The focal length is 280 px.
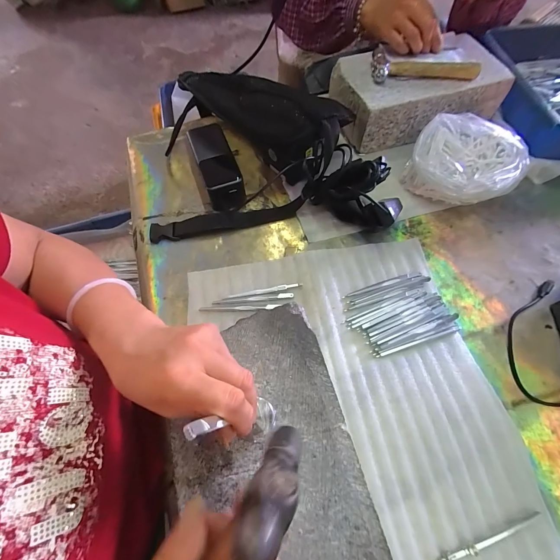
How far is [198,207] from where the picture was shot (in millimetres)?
430

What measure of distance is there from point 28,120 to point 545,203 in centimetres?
216.4

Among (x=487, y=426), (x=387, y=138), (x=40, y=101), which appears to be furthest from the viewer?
(x=40, y=101)

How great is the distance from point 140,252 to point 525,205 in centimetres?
57.4

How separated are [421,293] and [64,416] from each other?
369mm

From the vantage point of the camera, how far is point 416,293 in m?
0.349

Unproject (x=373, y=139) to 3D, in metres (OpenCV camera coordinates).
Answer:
(0.150, -0.226, 0.451)

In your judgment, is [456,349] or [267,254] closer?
[456,349]

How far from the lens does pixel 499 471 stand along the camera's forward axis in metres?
0.272

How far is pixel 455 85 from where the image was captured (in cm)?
42.0

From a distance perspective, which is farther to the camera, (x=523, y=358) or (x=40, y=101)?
(x=40, y=101)

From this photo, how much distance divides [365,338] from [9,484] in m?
0.314

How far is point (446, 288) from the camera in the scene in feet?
1.190

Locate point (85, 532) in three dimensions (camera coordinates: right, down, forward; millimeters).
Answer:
(-129, 167, 186)

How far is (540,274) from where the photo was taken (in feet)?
1.215

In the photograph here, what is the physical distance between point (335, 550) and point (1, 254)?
14.23 inches

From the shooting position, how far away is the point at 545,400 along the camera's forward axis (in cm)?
30.2

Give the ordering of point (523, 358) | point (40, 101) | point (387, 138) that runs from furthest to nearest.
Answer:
point (40, 101), point (387, 138), point (523, 358)

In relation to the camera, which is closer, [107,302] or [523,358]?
[107,302]

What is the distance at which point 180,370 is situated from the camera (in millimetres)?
178

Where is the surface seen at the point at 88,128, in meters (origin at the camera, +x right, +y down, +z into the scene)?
(-0.966, -0.763, 1.413)

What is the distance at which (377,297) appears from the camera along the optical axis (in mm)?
354

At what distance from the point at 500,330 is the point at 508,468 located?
0.475 ft
